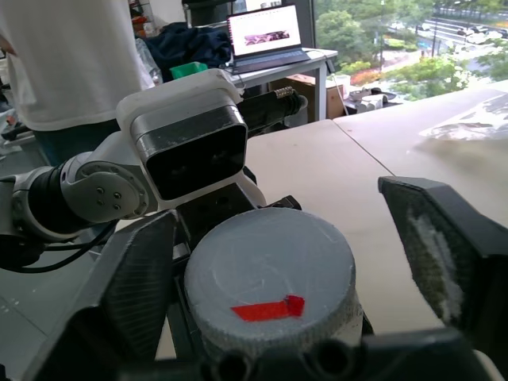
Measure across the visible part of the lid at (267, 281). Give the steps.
Real size ≈ 4.6 cm
Edges: (186, 292), (354, 271)
Size in the image = √((354 − 186)² + (292 − 271)²) = 169 px
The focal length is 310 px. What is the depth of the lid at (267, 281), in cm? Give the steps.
Distance from the camera = focal length × real size / size in the image = 310 × 4.6 / 169 = 8.4 cm
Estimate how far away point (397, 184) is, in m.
0.089
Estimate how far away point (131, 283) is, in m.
0.070
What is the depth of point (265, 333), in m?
0.069
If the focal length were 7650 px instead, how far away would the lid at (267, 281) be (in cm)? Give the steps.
Distance from the camera = focal length × real size / size in the image = 7650 × 4.6 / 169 = 208.2 cm
